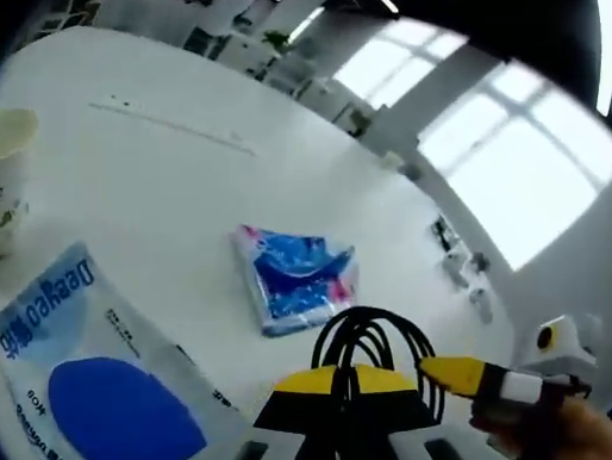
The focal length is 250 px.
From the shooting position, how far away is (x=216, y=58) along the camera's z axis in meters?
2.266

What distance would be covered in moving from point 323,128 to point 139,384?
2.971 ft

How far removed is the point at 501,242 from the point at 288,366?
86.52 inches

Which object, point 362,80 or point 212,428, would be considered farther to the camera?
point 362,80

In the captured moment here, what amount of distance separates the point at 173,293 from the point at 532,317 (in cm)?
224.6

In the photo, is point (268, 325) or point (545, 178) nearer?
point (268, 325)

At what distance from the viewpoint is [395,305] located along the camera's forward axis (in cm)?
34.7

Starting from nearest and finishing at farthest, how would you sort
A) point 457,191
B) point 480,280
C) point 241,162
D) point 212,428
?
point 212,428
point 241,162
point 480,280
point 457,191

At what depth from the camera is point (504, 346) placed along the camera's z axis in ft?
2.081

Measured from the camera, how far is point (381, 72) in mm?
3137

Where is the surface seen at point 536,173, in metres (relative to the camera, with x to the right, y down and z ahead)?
(1.926, -0.571, 1.454)

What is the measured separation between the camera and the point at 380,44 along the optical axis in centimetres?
327.1

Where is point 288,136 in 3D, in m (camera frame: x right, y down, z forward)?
(-0.044, -0.218, 0.564)

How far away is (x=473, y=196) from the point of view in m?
1.929

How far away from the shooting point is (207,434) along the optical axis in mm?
104

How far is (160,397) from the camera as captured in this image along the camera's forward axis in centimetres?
10.3

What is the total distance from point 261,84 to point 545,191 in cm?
220.3

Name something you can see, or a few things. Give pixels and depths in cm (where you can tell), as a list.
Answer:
- small blue packet (292, 278): 22.5 cm
- big blue-and-white pouch (98, 383)
